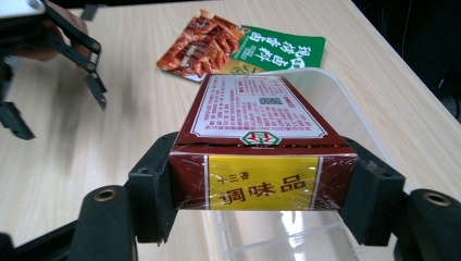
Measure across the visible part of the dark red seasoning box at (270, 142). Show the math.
Real span: about 5.7 cm
Edge pixels: (175, 142), (345, 142)
Span in pixels = 345 - 175 = 170 px
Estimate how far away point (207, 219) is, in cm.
24.3
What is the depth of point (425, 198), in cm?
6.2
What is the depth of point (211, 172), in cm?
7.4
